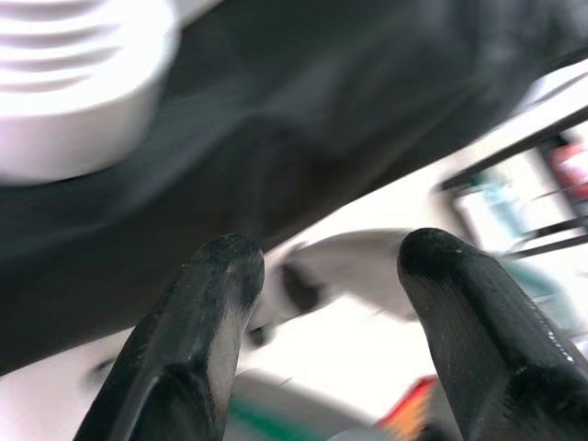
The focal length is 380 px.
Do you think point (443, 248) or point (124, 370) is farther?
point (443, 248)

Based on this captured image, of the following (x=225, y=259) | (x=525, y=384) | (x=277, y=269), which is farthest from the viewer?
(x=277, y=269)

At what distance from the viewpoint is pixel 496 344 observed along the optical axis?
6.1 centimetres

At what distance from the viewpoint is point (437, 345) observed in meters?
0.081

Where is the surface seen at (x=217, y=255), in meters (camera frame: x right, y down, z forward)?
(-0.017, 0.008, 0.079)

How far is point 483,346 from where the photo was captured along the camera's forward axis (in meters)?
0.063

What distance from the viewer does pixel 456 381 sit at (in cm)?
7.3

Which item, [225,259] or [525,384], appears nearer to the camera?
[525,384]

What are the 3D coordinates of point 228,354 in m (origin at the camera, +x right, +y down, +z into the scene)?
(-0.013, 0.026, 0.071)

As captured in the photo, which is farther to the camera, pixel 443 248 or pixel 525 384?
pixel 443 248

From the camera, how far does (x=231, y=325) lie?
0.074 m

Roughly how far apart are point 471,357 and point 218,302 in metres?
0.046

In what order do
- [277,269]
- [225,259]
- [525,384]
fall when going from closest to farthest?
[525,384], [225,259], [277,269]

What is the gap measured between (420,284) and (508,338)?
0.101ft

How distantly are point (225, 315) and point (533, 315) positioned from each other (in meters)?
0.053

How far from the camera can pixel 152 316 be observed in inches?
2.61

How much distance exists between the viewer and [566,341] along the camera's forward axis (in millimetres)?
60

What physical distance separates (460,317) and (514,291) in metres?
0.010

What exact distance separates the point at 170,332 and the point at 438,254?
0.187 feet

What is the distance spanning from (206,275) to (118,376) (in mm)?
22

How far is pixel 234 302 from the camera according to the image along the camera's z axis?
2.99 inches

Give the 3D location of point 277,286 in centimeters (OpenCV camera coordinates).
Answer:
(-2.9, 9.1, 51.3)

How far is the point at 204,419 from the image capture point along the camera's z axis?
6.3 cm
